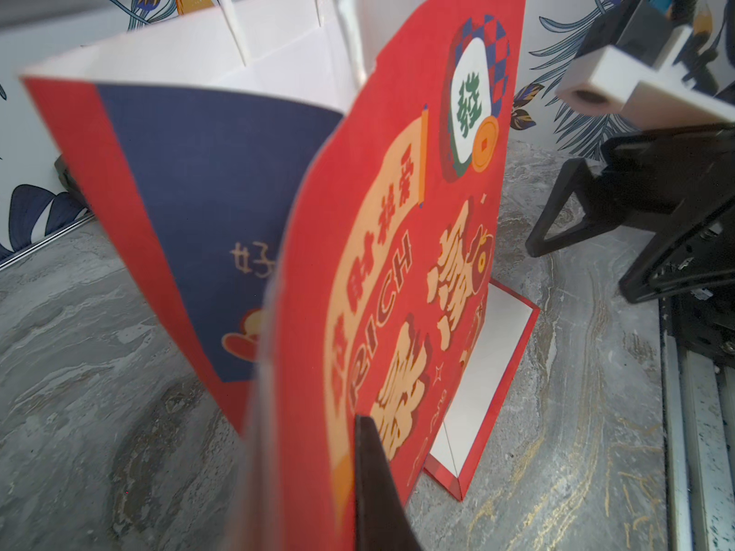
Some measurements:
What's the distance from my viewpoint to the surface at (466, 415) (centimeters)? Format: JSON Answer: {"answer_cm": 28.6}
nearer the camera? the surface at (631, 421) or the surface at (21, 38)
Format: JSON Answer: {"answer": "surface at (631, 421)"}
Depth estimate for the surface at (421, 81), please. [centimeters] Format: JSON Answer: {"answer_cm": 9.2}
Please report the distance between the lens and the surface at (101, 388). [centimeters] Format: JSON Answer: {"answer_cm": 28.9}
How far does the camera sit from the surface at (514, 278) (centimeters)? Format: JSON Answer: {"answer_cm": 38.9}
